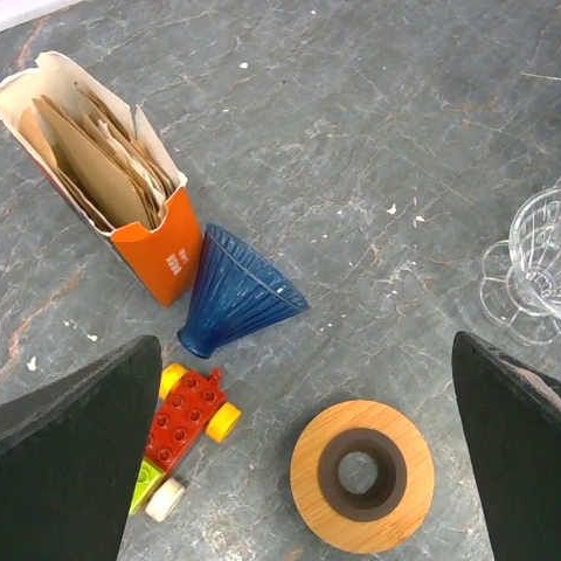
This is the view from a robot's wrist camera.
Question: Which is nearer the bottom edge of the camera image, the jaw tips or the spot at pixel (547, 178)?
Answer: The jaw tips

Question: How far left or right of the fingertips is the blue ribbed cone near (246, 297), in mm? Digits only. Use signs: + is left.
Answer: 41

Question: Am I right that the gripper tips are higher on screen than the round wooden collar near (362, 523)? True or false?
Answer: True

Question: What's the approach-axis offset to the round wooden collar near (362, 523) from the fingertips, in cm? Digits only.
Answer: 0.9

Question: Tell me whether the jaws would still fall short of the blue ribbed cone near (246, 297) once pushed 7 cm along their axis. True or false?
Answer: True

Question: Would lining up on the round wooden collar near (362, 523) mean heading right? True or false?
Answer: True

